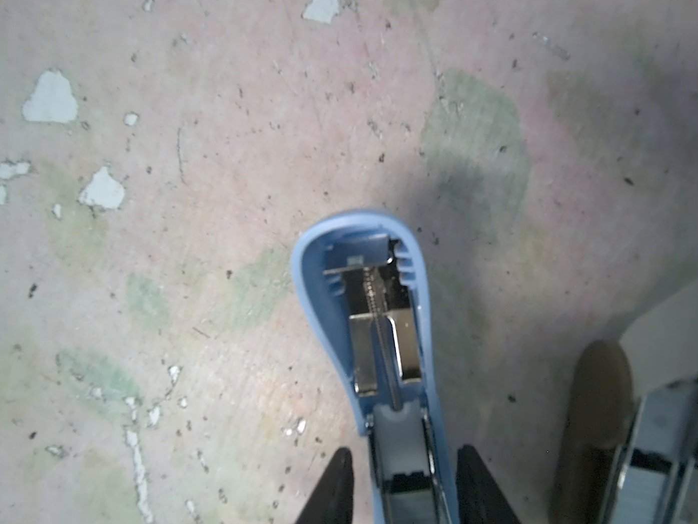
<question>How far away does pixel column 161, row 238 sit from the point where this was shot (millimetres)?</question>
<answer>127 millimetres</answer>
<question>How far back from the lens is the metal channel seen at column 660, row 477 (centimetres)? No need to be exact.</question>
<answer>7 centimetres</answer>
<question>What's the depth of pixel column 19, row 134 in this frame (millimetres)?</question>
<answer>140 millimetres</answer>
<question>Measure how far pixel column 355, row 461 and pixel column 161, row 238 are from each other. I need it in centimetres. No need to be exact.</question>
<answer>10 centimetres</answer>
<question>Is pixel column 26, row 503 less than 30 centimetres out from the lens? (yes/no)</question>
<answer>Yes</answer>
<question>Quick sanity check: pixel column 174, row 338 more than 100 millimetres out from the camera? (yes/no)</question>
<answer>Yes</answer>
